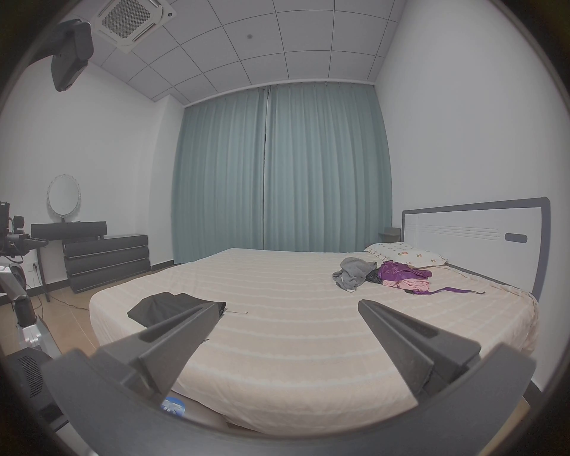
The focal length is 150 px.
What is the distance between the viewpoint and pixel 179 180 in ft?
7.184

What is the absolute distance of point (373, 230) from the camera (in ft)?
5.911

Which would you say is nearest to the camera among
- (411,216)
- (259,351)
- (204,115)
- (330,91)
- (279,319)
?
(259,351)

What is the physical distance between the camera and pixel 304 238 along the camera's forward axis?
1.920 m

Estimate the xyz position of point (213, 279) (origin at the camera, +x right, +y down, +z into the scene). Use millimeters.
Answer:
(-392, 281, 776)

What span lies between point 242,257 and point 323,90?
2.523 metres

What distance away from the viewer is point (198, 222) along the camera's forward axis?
215.0 centimetres

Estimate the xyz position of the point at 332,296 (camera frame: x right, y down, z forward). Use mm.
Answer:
(208, 294, 618)

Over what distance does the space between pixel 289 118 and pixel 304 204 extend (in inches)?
49.11

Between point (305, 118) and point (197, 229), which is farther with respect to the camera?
point (197, 229)

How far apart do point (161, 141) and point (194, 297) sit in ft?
8.716

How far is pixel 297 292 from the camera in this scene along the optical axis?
673 millimetres

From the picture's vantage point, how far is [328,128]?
1798mm

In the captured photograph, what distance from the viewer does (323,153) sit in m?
1.824

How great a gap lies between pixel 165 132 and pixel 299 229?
8.712ft

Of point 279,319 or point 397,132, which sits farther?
point 397,132

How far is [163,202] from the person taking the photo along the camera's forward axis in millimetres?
2051

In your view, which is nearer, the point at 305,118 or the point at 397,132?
the point at 397,132

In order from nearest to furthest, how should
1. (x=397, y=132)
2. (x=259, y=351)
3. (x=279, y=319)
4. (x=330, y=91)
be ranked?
1. (x=259, y=351)
2. (x=279, y=319)
3. (x=397, y=132)
4. (x=330, y=91)

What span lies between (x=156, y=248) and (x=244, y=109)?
2.533 metres

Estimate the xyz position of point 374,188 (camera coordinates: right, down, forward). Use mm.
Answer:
(1131, -505, 1756)

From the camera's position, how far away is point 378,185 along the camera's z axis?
5.730 feet

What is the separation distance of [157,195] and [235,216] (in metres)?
1.349
